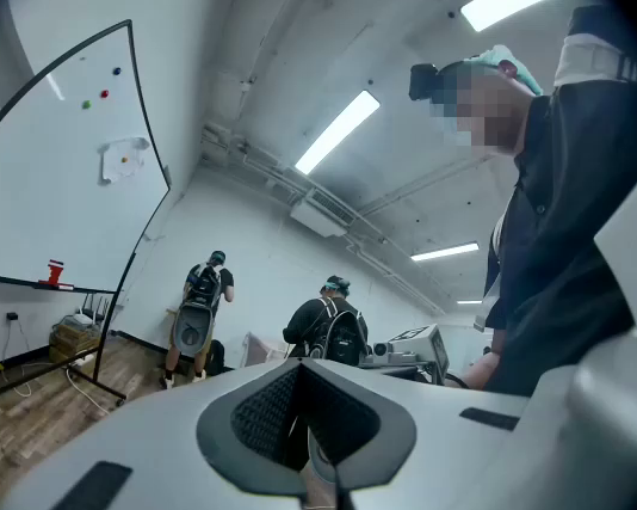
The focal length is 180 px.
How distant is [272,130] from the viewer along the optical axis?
2.12m

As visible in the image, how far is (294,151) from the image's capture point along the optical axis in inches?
94.37

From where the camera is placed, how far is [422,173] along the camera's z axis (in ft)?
7.49

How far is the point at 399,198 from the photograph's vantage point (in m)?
2.71

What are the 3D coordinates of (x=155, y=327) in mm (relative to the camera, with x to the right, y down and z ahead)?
(-2265, 1006, 1818)

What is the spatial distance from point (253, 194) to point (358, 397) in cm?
345.4

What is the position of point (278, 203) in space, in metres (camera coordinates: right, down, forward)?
(-0.748, -0.989, 3.332)

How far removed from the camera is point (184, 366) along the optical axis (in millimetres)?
1716

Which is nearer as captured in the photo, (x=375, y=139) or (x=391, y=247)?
(x=375, y=139)

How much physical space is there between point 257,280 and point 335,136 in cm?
233.7

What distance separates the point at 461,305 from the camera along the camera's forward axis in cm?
506.9

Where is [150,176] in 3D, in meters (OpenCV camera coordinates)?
(-1.032, -0.523, 0.813)

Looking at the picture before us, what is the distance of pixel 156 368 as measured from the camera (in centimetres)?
140.2

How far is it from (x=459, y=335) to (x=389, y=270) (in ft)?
11.46

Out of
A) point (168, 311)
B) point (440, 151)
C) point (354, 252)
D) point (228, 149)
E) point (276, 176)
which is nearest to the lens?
point (168, 311)

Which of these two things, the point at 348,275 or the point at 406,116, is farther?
the point at 348,275

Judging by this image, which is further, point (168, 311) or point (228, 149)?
point (228, 149)

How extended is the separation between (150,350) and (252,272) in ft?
6.40

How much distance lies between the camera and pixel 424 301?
5.27 m

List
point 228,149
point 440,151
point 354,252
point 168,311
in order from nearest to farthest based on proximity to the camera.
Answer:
point 168,311
point 440,151
point 228,149
point 354,252

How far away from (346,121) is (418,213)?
2.23 metres

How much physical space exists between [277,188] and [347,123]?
195.3 centimetres

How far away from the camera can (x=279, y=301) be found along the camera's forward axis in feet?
9.84
